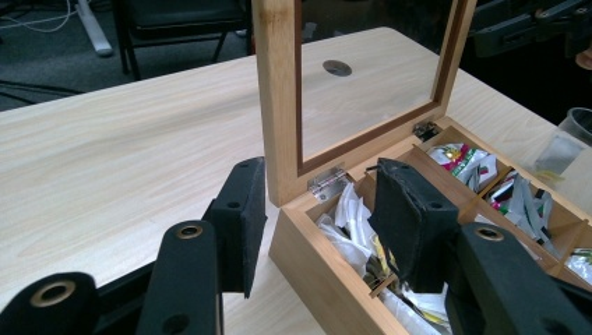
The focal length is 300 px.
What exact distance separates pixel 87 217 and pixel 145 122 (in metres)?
0.128

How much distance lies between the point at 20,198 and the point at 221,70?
0.278 m

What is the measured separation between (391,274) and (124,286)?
0.174 metres

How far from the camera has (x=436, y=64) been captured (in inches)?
11.18

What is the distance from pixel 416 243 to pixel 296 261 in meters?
0.160

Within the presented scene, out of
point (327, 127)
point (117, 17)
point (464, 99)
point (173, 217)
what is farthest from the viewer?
point (117, 17)

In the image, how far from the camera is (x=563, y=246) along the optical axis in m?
0.246

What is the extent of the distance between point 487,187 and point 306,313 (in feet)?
0.615

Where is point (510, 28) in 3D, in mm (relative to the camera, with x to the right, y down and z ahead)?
(179, -116, 251)

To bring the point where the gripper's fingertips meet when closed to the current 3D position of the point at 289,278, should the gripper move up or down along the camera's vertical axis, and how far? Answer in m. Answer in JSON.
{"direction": "down", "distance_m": 0.083}

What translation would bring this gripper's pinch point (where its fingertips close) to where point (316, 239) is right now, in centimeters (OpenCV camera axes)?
(0.4, 3.9, 8.5)

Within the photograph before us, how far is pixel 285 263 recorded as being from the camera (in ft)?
0.790

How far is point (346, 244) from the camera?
19.9 centimetres

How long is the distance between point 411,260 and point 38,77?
5.450 ft

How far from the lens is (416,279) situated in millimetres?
77

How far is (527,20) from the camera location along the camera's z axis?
245 mm

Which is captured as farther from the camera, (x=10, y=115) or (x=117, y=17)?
(x=117, y=17)

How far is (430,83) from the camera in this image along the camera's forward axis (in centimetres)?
29.3

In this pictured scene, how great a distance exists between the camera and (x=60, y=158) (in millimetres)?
291

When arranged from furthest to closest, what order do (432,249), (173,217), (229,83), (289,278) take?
(229,83)
(173,217)
(289,278)
(432,249)

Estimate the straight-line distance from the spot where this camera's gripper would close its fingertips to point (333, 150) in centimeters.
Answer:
12.3

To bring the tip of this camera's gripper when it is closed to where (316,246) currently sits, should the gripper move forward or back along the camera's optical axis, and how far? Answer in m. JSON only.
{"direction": "forward", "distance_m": 0.082}

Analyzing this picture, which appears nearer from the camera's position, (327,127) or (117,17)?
(327,127)

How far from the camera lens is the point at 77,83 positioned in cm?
127.3

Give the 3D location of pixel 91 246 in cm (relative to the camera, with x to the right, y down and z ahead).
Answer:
(-16.5, 6.3, 24.2)

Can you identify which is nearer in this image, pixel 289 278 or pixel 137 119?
pixel 289 278

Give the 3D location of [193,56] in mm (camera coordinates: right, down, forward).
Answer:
(-517, -561, 1522)
